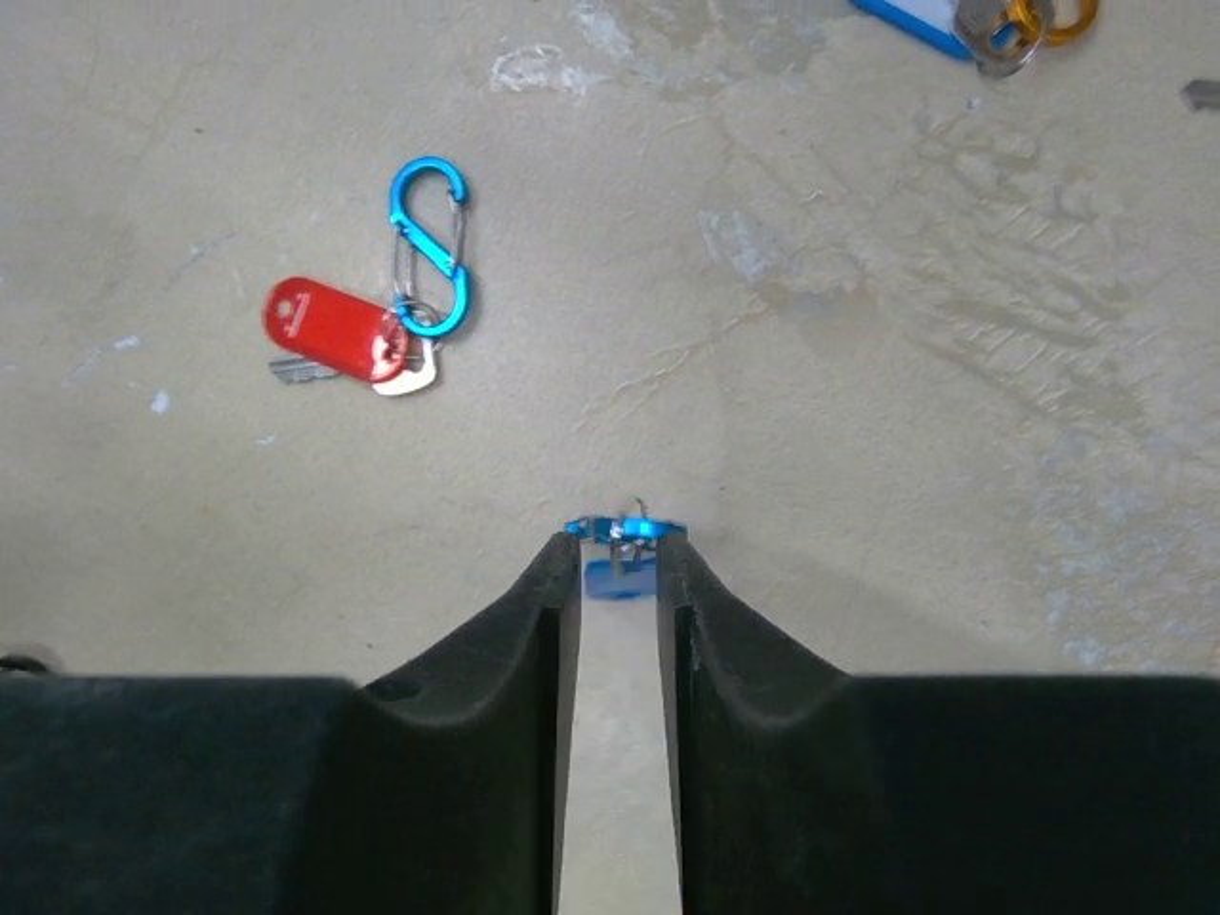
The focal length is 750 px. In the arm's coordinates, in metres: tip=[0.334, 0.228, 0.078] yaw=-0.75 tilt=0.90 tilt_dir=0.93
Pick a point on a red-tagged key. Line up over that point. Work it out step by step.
Red-tagged key: at (319, 323)
Where the gripper would land: (650, 523)
Error right in the image ≈ -0.096 m
Error up in the image ≈ 0.059 m
Image right, in the arm's axes = (cos(yaw), sin(yaw)) = (cos(-0.75), sin(-0.75)) = (0.732, -0.682)
Image up, in the arm's axes = (-sin(yaw), cos(yaw)) = (0.682, 0.732)
Move = error right · image right + error up · image up = -0.096 · (0.732, -0.682) + 0.059 · (0.682, 0.732) = (-0.030, 0.109) m
Goal = tip + move = (0.334, 0.228) + (-0.030, 0.109) = (0.304, 0.337) m
Length of the move = √((-0.030)² + 0.109²) = 0.113 m
Lined up already (within 0.02 m)? 0.113 ≥ 0.02, so no
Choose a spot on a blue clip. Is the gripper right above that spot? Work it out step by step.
Blue clip: at (412, 233)
Where the gripper would land: (650, 523)
Error right in the image ≈ -0.066 m
Error up in the image ≈ 0.083 m
Image right, in the arm's axes = (cos(yaw), sin(yaw)) = (cos(-0.75), sin(-0.75)) = (0.732, -0.682)
Image up, in the arm's axes = (-sin(yaw), cos(yaw)) = (0.682, 0.732)
Move = error right · image right + error up · image up = -0.066 · (0.732, -0.682) + 0.083 · (0.682, 0.732) = (0.008, 0.106) m
Goal = tip + move = (0.334, 0.228) + (0.008, 0.106) = (0.342, 0.334) m
Length of the move = √(0.008² + 0.106²) = 0.106 m
Lined up (within 0.02 m)? 0.106 ≥ 0.02, so no
